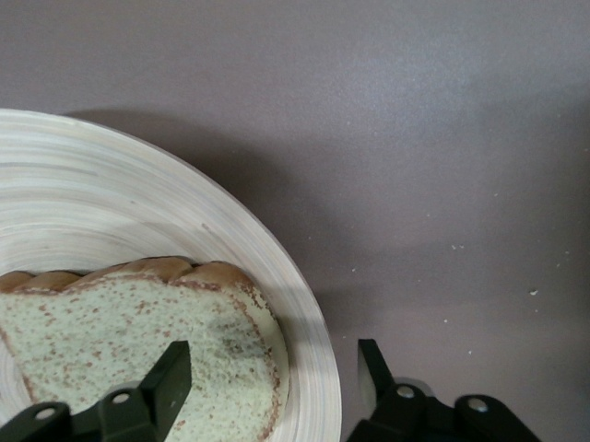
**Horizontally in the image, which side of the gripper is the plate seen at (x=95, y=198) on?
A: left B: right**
A

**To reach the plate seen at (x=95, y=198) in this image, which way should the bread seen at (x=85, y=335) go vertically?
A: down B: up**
B

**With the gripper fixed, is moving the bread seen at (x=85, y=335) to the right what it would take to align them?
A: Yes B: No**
A

